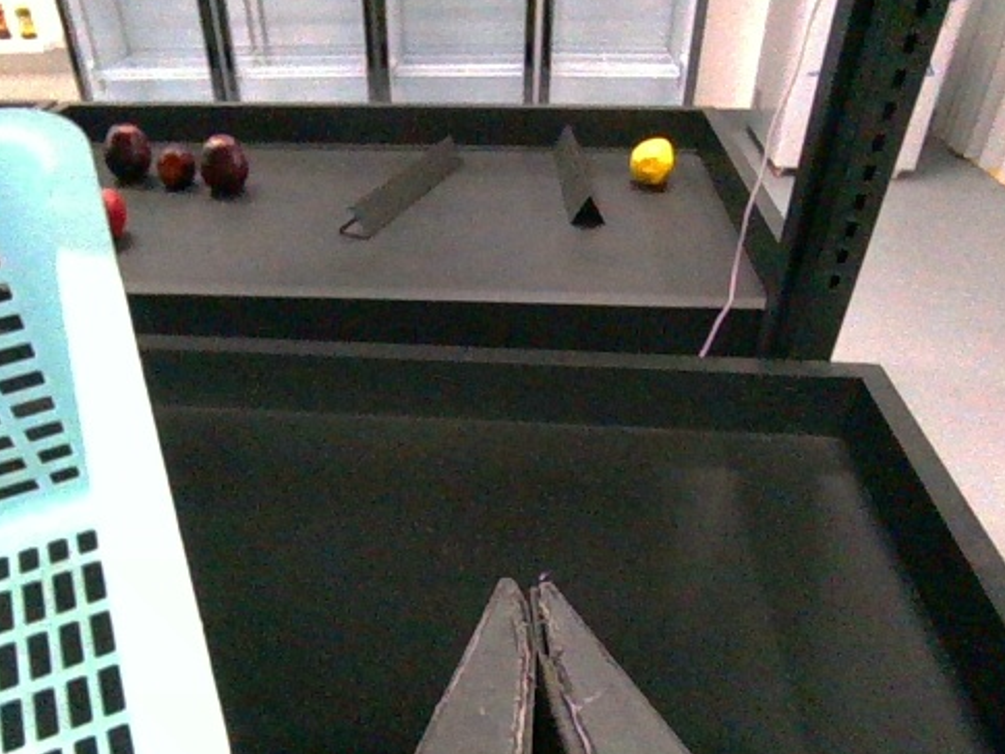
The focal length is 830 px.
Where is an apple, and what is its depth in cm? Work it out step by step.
Pixel: (224, 166)
Edge pixels: (223, 135), (223, 195)
Span in the image = 195 - 135 = 60 px
Physical span ≈ 9.0 cm
Distance from the camera = focal length × physical span / span in the image = 830 × 9.0 / 60 = 124.5 cm
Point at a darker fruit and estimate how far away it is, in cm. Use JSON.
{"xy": [175, 162], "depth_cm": 128.5}
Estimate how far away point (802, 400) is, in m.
0.78
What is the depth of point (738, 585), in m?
0.64
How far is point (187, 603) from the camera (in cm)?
17.7
